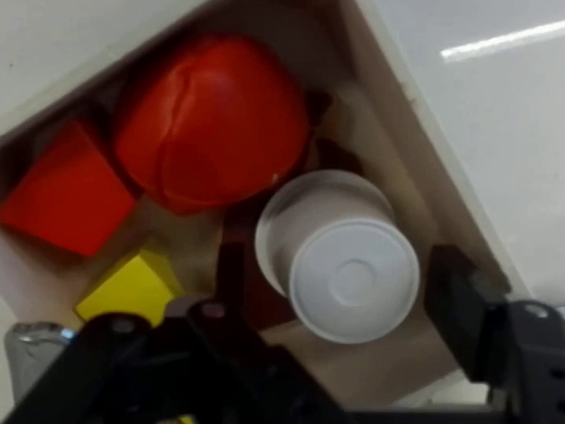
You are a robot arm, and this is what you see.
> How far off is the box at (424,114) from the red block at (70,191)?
Approx. 0.101 m
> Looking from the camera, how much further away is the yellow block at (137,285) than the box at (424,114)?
Approx. 0.031 m
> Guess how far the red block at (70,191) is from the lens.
Approx. 0.165 m
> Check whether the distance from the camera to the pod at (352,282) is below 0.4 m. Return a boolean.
True
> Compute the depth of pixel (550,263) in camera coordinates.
Approx. 0.232 m
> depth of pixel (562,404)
Approx. 0.093 m
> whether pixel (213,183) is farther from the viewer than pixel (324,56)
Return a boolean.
False
